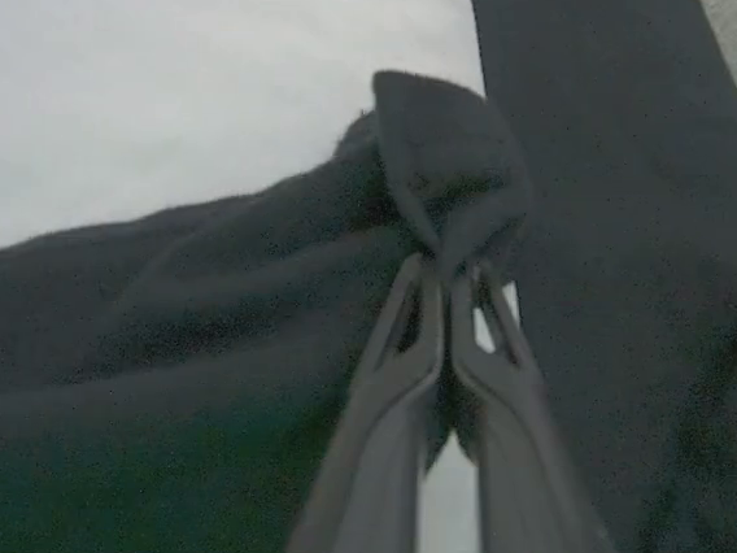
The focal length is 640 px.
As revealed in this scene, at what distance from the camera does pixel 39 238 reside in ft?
0.424

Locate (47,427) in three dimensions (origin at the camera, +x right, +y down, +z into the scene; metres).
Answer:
(-0.057, 0.027, 0.120)

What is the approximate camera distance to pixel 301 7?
0.158m

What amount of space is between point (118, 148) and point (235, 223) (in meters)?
0.033

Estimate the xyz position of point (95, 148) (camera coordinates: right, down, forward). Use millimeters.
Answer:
(-58, -27, 139)

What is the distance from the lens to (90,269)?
0.129 m

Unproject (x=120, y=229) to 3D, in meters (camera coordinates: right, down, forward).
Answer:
(-0.050, -0.010, 0.133)

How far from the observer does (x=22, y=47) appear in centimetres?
14.1

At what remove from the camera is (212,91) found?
14.8 centimetres

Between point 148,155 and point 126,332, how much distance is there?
40mm

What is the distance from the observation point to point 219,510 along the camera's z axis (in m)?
0.123

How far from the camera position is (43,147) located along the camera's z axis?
0.136 m

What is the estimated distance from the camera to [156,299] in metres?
0.126

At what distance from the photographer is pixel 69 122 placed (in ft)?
0.455
